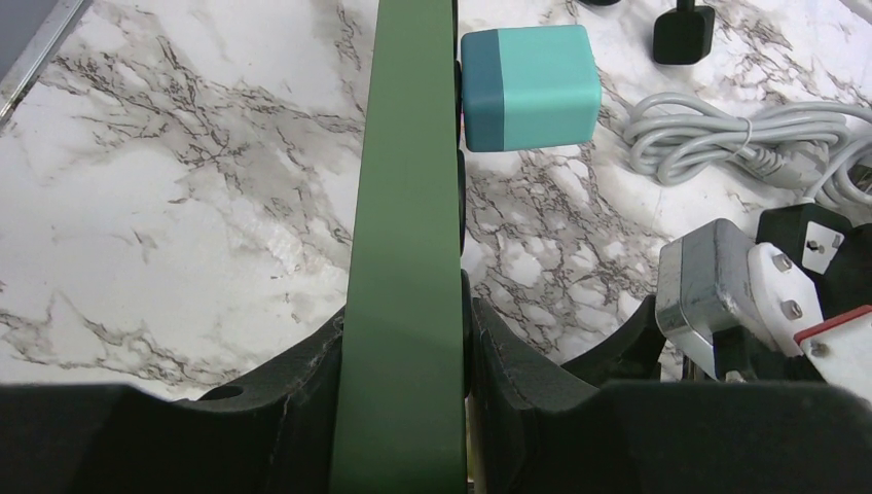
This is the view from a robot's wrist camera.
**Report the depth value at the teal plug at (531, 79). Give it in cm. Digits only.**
14.8

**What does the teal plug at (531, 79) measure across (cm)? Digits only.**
4.5

